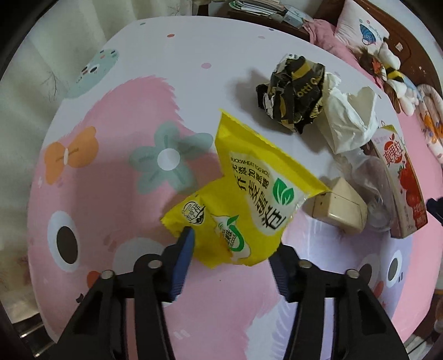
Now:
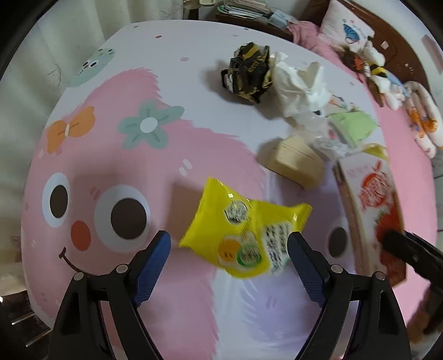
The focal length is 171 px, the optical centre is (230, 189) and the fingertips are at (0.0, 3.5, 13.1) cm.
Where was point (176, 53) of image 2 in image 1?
[194, 56]
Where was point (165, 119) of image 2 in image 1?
[189, 152]
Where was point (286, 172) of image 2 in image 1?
[332, 222]
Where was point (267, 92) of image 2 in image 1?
[313, 122]
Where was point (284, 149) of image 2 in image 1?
[335, 201]
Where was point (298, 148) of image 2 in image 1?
[346, 195]
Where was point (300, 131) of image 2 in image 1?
[340, 163]
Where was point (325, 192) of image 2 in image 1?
[362, 234]
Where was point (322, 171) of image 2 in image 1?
[366, 216]
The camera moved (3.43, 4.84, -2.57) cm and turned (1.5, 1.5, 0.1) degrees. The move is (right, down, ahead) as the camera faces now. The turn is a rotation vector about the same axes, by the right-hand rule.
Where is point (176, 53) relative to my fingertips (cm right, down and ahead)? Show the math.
In image 1: (194, 56)
Lens distortion: too large to triangulate
Depth by eye ≈ 18.5 cm
Right of the camera ≈ -8.1 cm
Down from the camera ≈ -20.5 cm
From the fingertips = (right, down, depth) − fingertips = (-8.1, -20.5, 18.5) − (0.0, 3.5, 13.1) = (-8.1, -24.0, 5.4) cm
Is that point where the fingertips would close? no
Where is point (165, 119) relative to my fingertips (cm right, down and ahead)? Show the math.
In image 1: (189, 152)
Lens distortion: too large to triangulate
Depth by eye ≈ 15.7 cm
Right of the camera ≈ -6.7 cm
Down from the camera ≈ -7.2 cm
From the fingertips = (right, down, depth) − fingertips = (-6.7, -7.2, 15.7) − (0.0, 3.5, 13.1) = (-6.7, -10.7, 2.6) cm
Is that point where the fingertips would close? no
